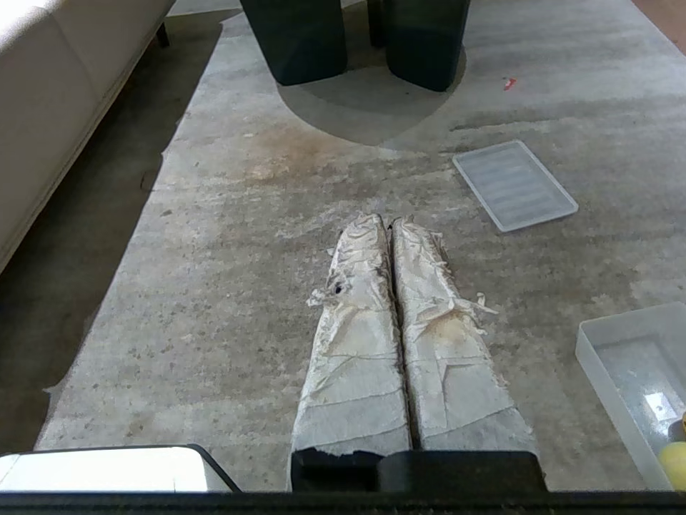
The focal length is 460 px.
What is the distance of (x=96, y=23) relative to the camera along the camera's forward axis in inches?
48.36

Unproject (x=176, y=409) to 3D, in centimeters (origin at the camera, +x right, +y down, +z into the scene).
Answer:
(-29.8, 27.1, 81.6)

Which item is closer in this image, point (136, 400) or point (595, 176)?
point (136, 400)

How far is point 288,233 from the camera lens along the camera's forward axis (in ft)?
3.490

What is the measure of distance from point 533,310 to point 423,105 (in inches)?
29.25

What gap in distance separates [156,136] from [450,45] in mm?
904

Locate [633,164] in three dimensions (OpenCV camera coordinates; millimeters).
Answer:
(687, -219, 1071)

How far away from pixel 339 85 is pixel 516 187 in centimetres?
70.2

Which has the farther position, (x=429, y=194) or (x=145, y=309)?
(x=429, y=194)

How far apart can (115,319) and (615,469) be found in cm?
95.0

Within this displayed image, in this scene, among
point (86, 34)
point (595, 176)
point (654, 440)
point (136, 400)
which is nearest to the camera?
point (654, 440)

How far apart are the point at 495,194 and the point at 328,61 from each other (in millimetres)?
745

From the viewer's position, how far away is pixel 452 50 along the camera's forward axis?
124.5 centimetres

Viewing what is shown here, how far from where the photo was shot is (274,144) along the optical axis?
1304 millimetres

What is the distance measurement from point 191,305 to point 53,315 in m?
0.313

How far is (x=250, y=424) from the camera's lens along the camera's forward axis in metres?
0.781

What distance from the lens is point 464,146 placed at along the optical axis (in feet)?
3.909

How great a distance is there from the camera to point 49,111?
1.043 metres

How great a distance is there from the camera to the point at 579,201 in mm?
1015

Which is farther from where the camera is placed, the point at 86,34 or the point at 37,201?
the point at 86,34

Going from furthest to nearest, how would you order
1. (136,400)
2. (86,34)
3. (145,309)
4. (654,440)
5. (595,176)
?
(86,34) > (595,176) > (145,309) > (136,400) > (654,440)

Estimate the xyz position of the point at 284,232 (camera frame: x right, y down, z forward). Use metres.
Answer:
(-0.136, -0.059, 1.069)

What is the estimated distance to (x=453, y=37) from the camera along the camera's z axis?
1.215 m
